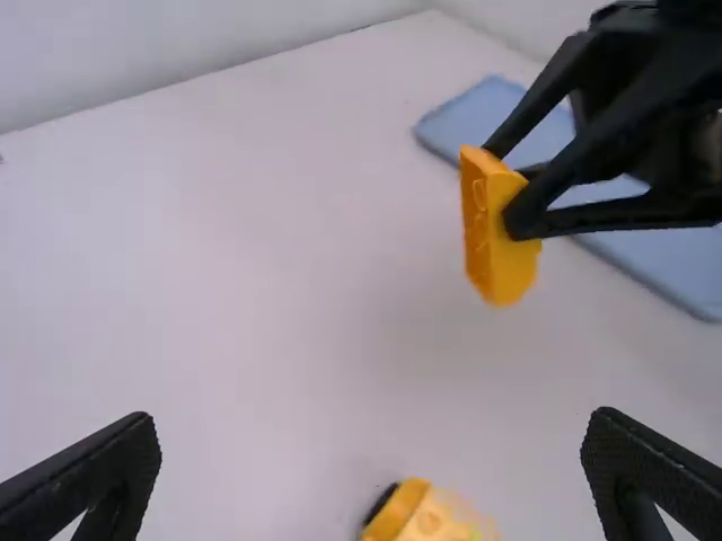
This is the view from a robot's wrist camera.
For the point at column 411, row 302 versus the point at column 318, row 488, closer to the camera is the point at column 318, row 488.
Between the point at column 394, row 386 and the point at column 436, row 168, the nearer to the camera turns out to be the point at column 394, row 386.
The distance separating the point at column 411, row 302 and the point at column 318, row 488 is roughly 15.6 centimeters.
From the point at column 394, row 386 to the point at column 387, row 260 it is 11.4 centimeters.
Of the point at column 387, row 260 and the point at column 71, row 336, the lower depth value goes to the point at column 71, row 336.
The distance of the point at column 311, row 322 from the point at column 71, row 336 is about 14.5 centimeters.
